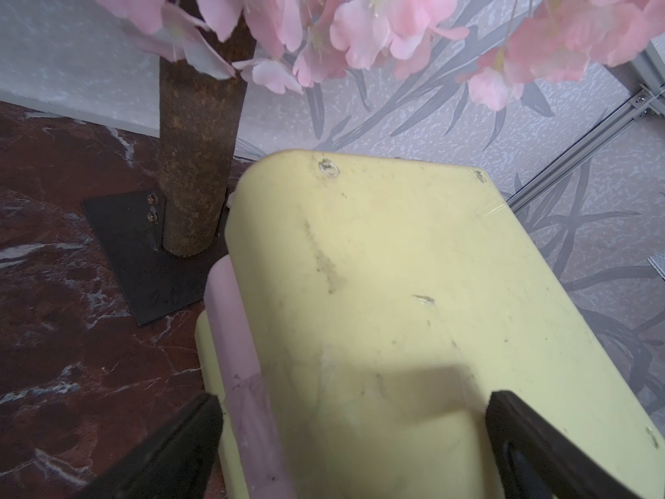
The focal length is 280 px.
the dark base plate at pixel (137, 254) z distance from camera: 0.296 m
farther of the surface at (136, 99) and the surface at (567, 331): the surface at (136, 99)
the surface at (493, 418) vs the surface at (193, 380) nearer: the surface at (493, 418)
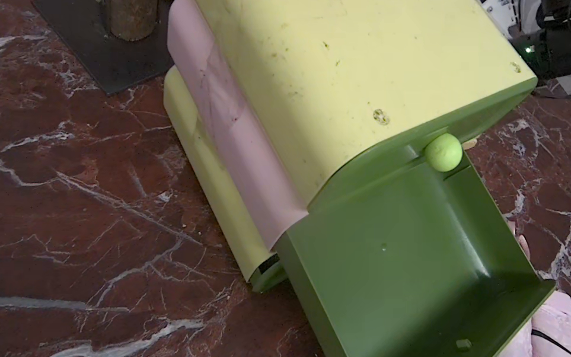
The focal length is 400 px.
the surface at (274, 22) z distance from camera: 0.216 m
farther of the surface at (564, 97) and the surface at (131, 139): the surface at (564, 97)
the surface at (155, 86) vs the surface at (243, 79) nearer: the surface at (243, 79)
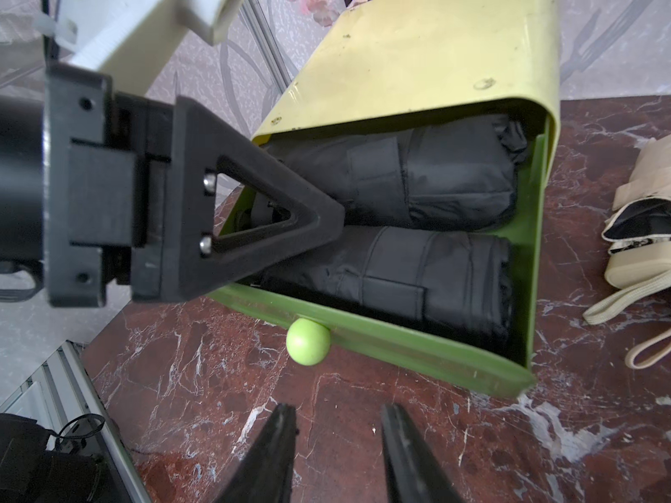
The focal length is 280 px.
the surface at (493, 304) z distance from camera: 0.115 m
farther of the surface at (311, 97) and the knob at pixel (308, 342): the surface at (311, 97)
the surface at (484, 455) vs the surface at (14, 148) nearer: the surface at (14, 148)
